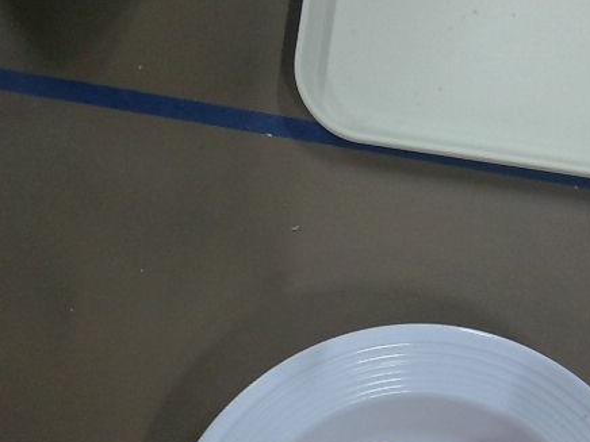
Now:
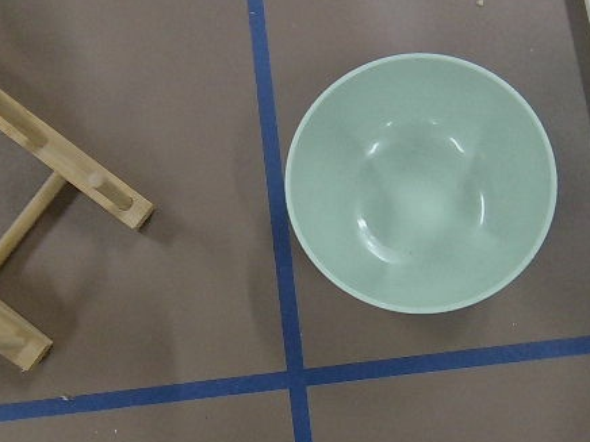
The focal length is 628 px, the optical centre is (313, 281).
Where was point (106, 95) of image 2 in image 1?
out of view
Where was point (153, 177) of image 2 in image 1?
out of view
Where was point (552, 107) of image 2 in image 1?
out of view
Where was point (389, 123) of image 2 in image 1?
out of view
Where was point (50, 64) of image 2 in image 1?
out of view
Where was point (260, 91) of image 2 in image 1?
out of view
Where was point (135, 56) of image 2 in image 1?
out of view
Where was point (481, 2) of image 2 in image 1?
out of view
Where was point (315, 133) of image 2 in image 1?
out of view
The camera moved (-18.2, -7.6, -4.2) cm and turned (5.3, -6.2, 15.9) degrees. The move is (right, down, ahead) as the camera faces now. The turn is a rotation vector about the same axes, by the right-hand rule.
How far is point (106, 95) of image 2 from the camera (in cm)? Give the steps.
Match in image 1: out of view, so can't triangulate
Depth ≈ 39.4 cm
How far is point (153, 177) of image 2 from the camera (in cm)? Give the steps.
Match in image 1: out of view, so can't triangulate
Depth ≈ 38.4 cm
